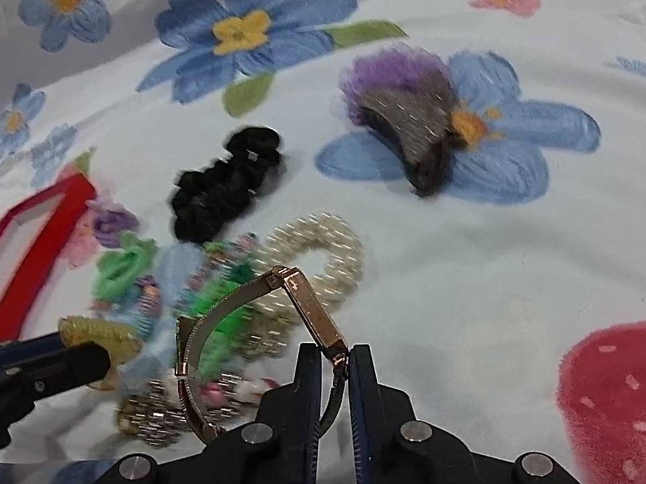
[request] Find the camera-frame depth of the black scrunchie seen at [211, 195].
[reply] 24.3 centimeters
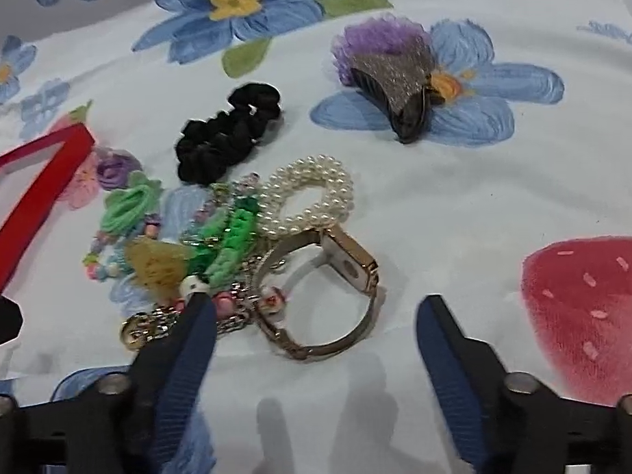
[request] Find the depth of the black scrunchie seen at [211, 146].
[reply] 29.1 centimeters
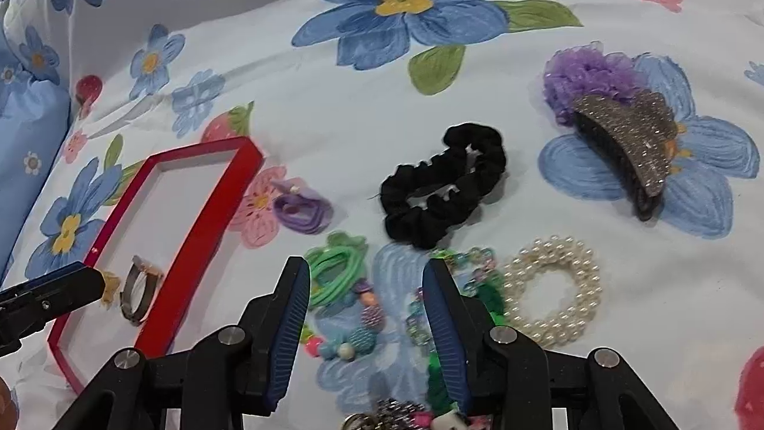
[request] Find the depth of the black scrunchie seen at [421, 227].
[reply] 21.1 centimeters
